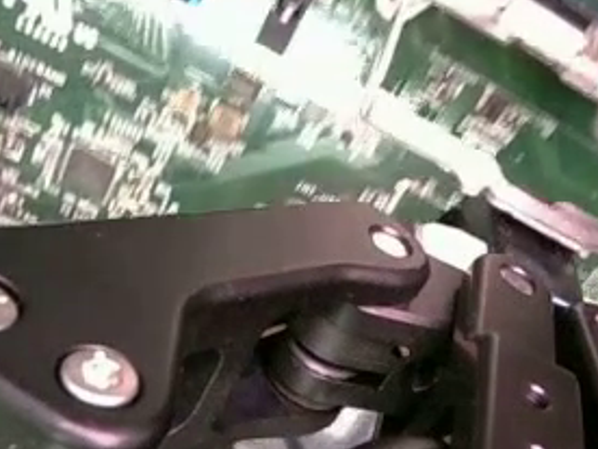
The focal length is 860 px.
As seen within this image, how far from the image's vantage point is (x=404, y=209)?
0.210m

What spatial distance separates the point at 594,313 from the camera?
0.126 metres

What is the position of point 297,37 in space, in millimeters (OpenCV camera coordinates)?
(0, -41, 194)

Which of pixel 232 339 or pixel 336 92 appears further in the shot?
pixel 336 92

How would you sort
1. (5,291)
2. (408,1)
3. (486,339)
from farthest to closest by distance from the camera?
(408,1) > (486,339) > (5,291)

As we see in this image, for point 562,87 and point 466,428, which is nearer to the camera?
point 466,428

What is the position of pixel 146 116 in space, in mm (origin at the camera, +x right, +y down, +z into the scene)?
(-34, -25, 209)

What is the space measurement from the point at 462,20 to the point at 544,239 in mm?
60

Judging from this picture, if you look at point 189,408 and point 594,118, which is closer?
point 189,408

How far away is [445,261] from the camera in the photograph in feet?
0.432

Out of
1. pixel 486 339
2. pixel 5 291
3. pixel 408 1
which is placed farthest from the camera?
pixel 408 1

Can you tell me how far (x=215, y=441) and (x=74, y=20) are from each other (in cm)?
12.5

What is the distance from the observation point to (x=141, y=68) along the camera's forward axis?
0.203 m

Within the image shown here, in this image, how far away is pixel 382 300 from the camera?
0.113 meters

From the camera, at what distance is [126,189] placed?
21.9cm

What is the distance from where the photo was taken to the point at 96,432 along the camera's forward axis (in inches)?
2.81

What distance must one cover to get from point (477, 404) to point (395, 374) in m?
0.028

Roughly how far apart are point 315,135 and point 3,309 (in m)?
0.132

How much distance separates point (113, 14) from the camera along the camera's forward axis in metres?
0.199

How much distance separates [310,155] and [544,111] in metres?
0.056

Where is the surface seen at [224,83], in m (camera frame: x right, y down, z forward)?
(-0.016, -0.032, 0.202)

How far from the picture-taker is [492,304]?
11.3 cm
